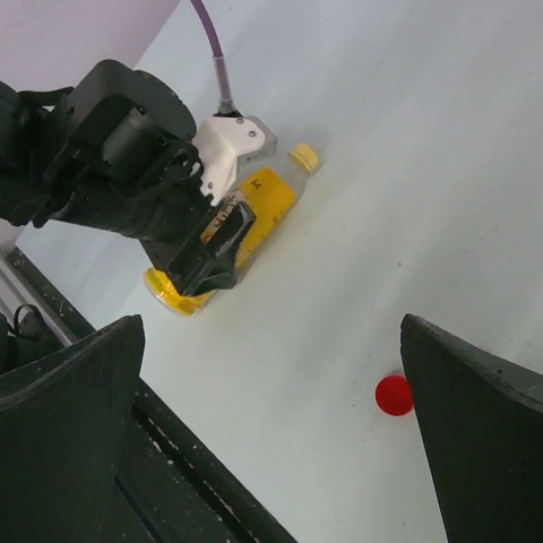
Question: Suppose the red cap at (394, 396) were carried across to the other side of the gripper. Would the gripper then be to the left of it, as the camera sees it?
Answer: no

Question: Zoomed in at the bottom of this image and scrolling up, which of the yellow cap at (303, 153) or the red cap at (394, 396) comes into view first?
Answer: the red cap

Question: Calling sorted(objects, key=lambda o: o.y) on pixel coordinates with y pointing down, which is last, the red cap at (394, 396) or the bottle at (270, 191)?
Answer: the red cap

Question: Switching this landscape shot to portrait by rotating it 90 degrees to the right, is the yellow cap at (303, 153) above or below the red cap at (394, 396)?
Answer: above

